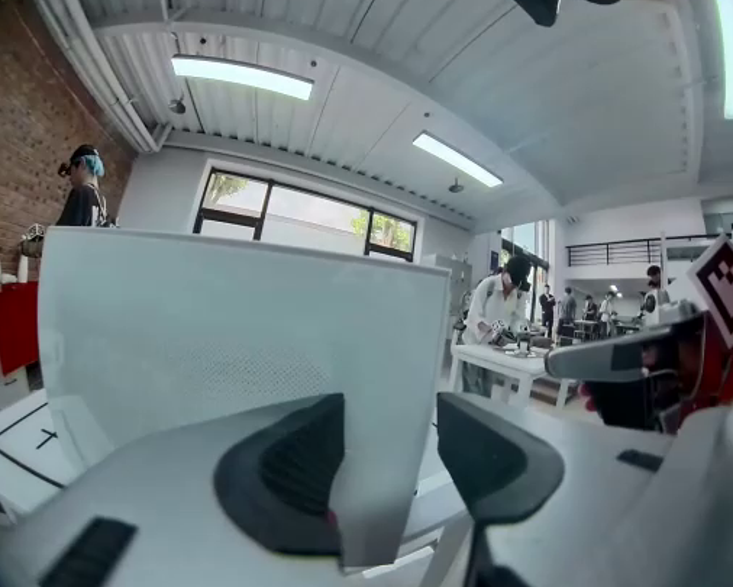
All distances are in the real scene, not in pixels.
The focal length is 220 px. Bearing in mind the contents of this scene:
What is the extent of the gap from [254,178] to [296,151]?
0.710 metres

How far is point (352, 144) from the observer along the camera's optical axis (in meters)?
2.325

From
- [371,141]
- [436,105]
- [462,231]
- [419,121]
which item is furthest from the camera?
[462,231]

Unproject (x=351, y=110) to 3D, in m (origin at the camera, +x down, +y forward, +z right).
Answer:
(-1.805, 1.797, -0.189)

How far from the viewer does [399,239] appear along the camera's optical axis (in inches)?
142.40

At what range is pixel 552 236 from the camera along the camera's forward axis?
426.0 centimetres

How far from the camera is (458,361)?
1253 mm

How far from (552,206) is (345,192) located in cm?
310.6

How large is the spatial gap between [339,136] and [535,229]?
17.029 feet

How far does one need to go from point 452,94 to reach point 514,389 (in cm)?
329.8

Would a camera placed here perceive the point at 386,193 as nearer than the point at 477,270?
Yes

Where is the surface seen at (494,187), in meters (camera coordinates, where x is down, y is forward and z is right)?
(-1.547, 2.660, 1.831)

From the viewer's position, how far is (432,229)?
360.9 centimetres

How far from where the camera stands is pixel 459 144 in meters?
1.987

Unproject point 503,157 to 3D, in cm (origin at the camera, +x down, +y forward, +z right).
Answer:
(-139.7, 174.7, 136.2)

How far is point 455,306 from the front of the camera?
327.2 cm

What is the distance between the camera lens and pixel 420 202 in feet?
11.141

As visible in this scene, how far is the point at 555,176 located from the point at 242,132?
3.908 meters

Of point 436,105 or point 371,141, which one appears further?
point 371,141

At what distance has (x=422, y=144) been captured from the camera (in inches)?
65.86

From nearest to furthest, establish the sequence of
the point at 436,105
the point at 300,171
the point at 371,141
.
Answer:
the point at 436,105, the point at 371,141, the point at 300,171

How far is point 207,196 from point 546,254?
6994 mm
